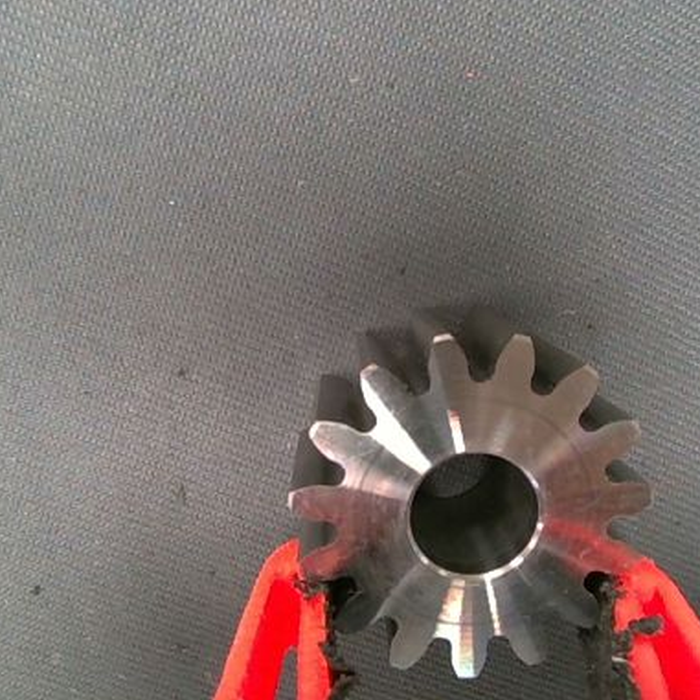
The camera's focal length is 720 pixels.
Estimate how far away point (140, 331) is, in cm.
9.6
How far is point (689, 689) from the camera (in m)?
0.071
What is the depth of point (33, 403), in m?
0.096
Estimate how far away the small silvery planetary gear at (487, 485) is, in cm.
8.4
